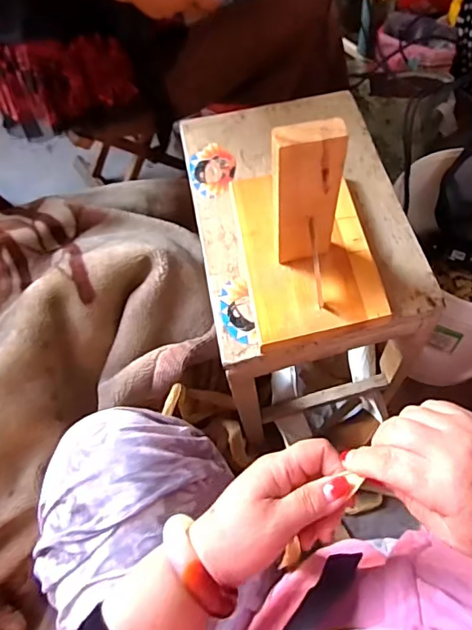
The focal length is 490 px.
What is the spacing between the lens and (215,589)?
0.36 metres

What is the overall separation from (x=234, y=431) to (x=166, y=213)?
449mm

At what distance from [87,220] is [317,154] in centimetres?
63.9

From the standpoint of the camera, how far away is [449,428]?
32.3cm

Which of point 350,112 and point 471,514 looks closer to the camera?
point 471,514

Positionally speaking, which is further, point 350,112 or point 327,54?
point 327,54

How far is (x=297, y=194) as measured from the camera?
404mm

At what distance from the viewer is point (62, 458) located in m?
0.48

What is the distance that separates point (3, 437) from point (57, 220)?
1.197 feet

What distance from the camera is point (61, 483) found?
47.4 cm

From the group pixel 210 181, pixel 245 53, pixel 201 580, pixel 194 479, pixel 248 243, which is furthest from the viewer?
pixel 245 53

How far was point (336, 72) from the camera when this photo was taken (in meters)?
0.82

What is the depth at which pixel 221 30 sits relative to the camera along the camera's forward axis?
0.73 meters

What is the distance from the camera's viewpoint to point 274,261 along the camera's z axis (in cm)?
53.0

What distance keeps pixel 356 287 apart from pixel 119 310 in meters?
0.41

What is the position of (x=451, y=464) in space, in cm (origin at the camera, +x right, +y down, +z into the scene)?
(13.5, 9.1, 30.6)

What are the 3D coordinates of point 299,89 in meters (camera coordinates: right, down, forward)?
(0.115, -0.412, 0.827)

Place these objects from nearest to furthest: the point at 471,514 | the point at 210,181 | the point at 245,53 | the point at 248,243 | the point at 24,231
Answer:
the point at 471,514 → the point at 248,243 → the point at 210,181 → the point at 245,53 → the point at 24,231

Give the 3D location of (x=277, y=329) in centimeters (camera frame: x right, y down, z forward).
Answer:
(4.4, 1.1, 50.1)

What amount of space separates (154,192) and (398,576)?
840 millimetres

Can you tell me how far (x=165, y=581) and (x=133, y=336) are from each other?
0.46 metres

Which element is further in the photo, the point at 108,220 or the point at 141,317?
the point at 108,220

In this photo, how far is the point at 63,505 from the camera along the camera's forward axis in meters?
0.46
